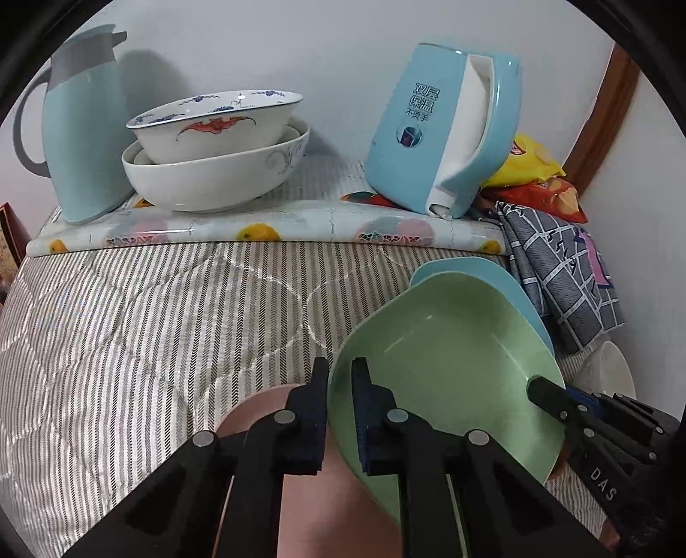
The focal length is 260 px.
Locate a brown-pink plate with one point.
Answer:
[261,412]

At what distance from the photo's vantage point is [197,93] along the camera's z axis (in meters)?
0.228

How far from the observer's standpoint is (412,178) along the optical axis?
0.818 feet

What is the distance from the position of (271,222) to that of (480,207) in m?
0.277

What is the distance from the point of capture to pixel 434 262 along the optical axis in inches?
8.20

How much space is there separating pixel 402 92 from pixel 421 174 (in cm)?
9.5

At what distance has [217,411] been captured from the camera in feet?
0.463

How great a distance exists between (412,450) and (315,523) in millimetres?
102

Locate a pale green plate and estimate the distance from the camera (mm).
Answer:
(450,378), 146 mm

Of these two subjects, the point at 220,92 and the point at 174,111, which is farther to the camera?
the point at 220,92

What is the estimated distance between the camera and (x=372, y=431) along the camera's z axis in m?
0.074

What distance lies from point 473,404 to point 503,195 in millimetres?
326

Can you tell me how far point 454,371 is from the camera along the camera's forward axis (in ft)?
0.485

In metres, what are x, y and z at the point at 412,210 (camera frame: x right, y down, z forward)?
(0.082, -0.098, 0.276)

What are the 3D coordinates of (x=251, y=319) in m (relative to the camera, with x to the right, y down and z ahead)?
(-0.063, 0.015, 0.182)

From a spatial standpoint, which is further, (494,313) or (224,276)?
(224,276)

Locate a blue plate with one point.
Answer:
(492,279)

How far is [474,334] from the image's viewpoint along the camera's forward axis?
0.521 ft

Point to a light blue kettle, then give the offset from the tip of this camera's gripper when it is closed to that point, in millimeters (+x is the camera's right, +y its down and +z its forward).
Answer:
(441,128), offset (99, -197, 69)

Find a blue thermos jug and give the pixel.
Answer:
(81, 128)

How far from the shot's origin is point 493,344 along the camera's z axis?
15.7cm
